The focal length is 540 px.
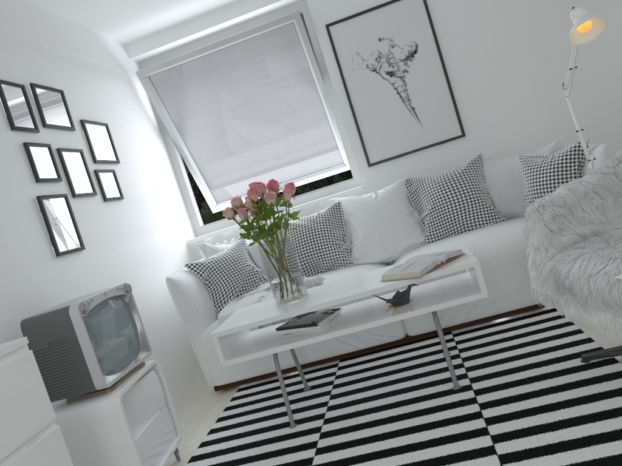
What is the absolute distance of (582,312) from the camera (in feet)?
6.37

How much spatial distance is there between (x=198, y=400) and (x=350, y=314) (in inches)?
49.1

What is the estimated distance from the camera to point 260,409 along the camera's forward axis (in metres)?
2.77

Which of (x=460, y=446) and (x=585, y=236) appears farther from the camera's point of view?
(x=585, y=236)

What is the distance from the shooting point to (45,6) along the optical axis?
10.3 ft

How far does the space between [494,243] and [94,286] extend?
2158 millimetres

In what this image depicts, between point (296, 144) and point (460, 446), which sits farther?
point (296, 144)

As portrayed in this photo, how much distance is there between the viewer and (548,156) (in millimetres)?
3064

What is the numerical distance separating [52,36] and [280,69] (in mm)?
1570

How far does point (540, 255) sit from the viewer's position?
6.93 ft

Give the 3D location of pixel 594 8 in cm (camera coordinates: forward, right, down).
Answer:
(364, 191, -152)

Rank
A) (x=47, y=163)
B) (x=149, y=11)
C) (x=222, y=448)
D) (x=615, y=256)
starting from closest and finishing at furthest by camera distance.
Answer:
(x=615, y=256), (x=222, y=448), (x=47, y=163), (x=149, y=11)

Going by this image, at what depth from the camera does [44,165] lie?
2.72 metres

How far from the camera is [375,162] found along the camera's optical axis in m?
3.96

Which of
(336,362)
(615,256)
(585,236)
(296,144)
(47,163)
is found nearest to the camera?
(615,256)

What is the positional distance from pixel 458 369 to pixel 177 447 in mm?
1325

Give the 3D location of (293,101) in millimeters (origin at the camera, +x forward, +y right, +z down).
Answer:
(4202, -140, -1026)

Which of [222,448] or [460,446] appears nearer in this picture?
[460,446]

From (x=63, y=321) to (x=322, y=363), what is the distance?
153 centimetres

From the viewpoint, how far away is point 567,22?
3.67m

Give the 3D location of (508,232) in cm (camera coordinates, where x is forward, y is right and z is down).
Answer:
(298, 109, -1)

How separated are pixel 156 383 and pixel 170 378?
964 millimetres

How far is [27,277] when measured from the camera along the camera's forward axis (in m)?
2.38
